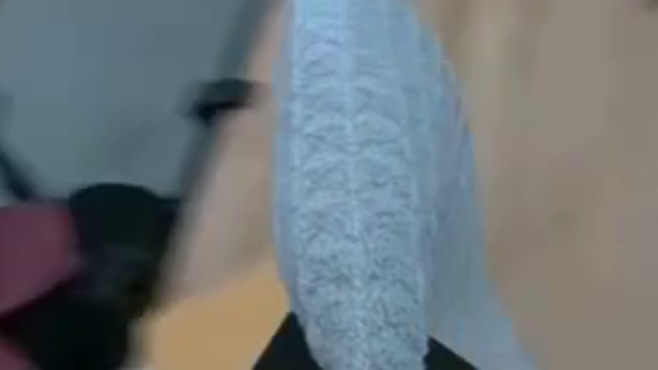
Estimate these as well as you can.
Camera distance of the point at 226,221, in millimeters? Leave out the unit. 544
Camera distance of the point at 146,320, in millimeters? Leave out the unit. 504
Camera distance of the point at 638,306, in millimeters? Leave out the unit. 423
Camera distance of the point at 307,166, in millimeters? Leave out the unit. 101
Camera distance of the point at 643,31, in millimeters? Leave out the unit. 535
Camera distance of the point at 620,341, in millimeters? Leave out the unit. 415
